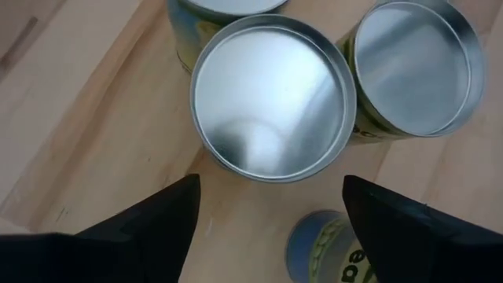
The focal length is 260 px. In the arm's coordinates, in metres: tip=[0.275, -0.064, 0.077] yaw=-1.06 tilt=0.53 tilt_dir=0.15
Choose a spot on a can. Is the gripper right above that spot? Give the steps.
Can: at (411, 48)
Where the gripper would land: (243, 185)
Offset right in the picture ≈ 0.064 m
Offset up in the picture ≈ 0.065 m
Picture right, in the arm's axes = (cos(yaw), sin(yaw)) = (cos(-1.06), sin(-1.06)) = (0.489, -0.872)
Picture up, in the arm's axes = (-sin(yaw), cos(yaw)) = (0.872, 0.489)
Move = offset right * picture right + offset up * picture up = 0.064 * (0.489, -0.872) + 0.065 * (0.872, 0.489) = (0.088, -0.024) m
Target = tip + move = (0.275, -0.064) + (0.088, -0.024) = (0.363, -0.088) m
Distance to move = sqrt(0.088^2 + (-0.024)^2) = 0.091 m
Lined up (within 0.02 m)? 0.091 >= 0.02, so no
